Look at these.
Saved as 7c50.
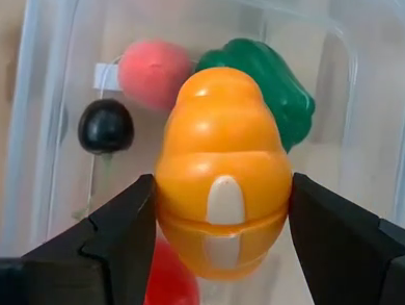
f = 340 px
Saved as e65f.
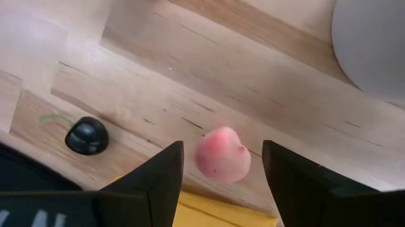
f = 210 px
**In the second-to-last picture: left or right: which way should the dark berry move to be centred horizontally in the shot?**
right

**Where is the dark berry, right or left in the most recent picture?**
left

